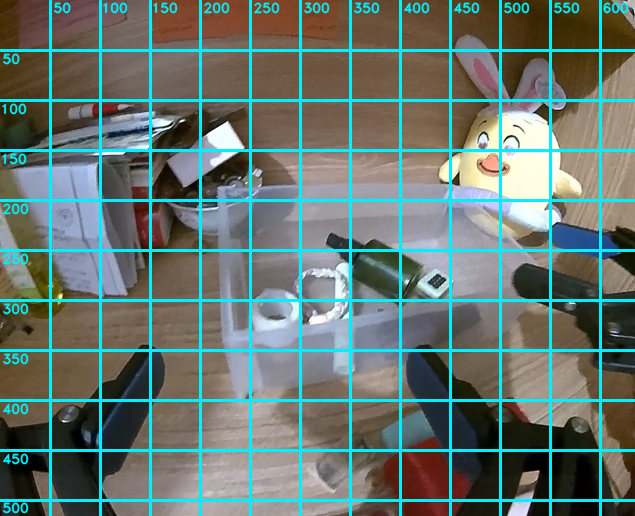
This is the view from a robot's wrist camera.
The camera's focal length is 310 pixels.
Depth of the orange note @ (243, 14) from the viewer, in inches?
10.2 in
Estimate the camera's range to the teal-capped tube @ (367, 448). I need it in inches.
6.6 in
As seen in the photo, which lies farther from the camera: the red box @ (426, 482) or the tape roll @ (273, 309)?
The tape roll
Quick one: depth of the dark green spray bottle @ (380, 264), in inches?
10.4 in
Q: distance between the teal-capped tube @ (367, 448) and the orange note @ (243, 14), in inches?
16.1 in
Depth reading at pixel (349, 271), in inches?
11.1 in
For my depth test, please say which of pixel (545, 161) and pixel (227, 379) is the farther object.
Pixel (545, 161)
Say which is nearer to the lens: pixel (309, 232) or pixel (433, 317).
Pixel (433, 317)
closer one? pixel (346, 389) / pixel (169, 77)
Pixel (346, 389)
